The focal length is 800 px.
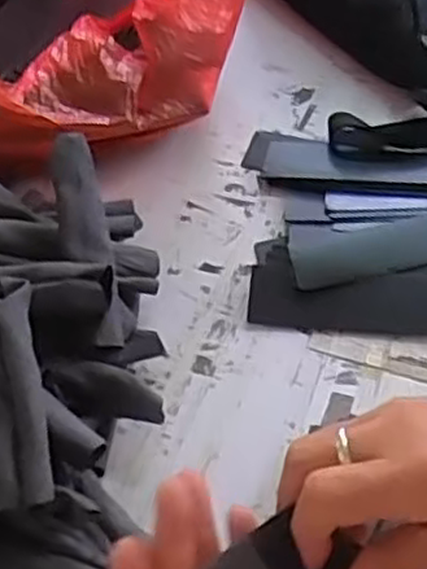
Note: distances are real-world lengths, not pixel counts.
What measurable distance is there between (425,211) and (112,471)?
29.8 cm

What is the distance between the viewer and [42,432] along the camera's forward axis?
470 mm

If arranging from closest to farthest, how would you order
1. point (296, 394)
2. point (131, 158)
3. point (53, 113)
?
point (296, 394), point (53, 113), point (131, 158)

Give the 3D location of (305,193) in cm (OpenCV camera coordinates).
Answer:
(7.5, -7.5, 64.5)

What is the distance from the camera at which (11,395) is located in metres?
0.47

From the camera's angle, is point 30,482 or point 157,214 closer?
point 30,482

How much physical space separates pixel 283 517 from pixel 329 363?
0.730 feet

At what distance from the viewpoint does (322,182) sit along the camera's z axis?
64.6 cm

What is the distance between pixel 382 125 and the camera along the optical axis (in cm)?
68.9

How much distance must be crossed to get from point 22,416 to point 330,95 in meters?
0.42

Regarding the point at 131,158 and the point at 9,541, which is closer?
the point at 9,541

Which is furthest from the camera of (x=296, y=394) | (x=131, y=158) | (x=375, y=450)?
(x=131, y=158)

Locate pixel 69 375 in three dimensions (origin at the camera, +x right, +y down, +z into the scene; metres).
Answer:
(-0.092, 0.057, 0.531)

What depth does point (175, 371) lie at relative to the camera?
22.61 inches

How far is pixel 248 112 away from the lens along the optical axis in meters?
0.72

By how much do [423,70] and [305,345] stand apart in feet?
1.21

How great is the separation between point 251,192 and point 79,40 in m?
0.19

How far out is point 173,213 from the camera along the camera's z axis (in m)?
0.66

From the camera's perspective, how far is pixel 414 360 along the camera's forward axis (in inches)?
21.79

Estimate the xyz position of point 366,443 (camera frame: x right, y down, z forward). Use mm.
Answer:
(63, 65, 332)

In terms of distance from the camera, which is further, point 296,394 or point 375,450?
point 296,394

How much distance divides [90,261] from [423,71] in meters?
0.43

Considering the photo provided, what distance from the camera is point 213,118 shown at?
71.6 cm
